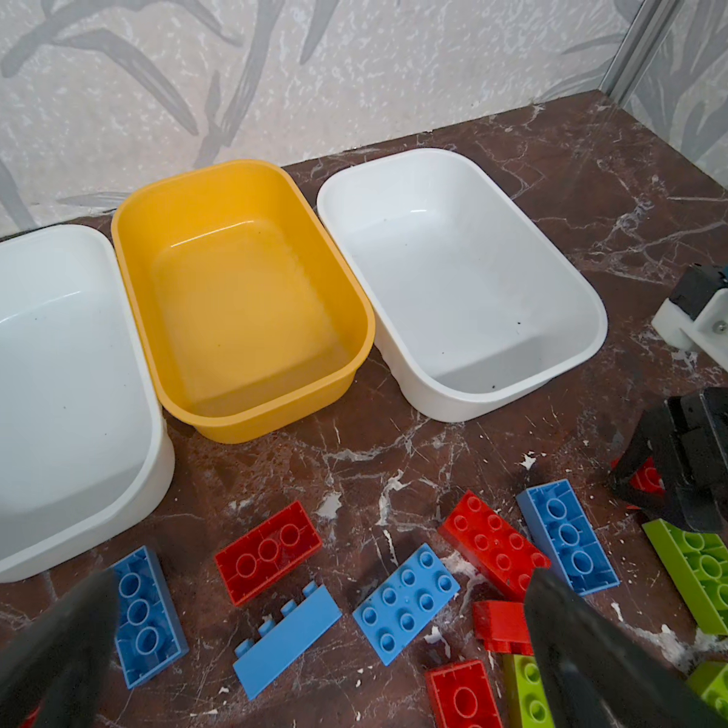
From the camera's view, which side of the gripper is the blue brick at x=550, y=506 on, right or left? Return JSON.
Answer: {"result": "right"}
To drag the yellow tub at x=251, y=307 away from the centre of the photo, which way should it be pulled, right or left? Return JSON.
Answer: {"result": "left"}
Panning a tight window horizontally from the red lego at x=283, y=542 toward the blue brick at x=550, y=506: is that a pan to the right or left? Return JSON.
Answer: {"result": "right"}
